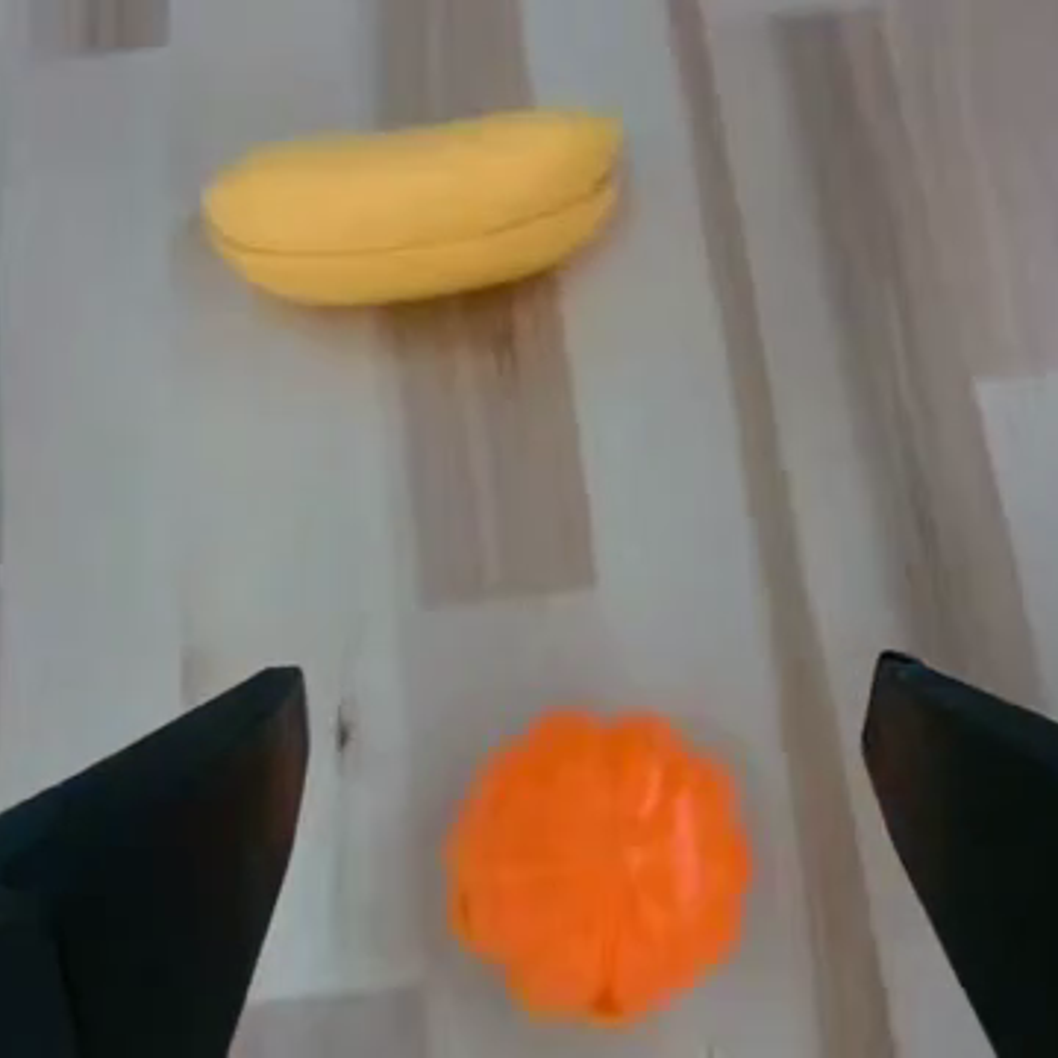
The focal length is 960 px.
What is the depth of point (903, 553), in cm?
19.7
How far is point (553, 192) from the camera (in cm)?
19.5
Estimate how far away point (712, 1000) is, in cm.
18.0
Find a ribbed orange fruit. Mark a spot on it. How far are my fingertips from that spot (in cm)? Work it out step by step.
Where the fingertips would meet: pixel (579, 706), depth: about 11.0 cm
Ribbed orange fruit: pixel (595, 841), depth: about 15.6 cm
Ahead = object depth - fingertip depth = 15.6 - 11.0 = 4.6 cm
Right of the fingertips: about 0.7 cm
Down from the fingertips: about 3.0 cm
Total distance = sqrt(ahead^2 + right^2 + down^2) = sqrt(4.6^2 + 0.7^2 + 3.0^2) = 5.5 cm
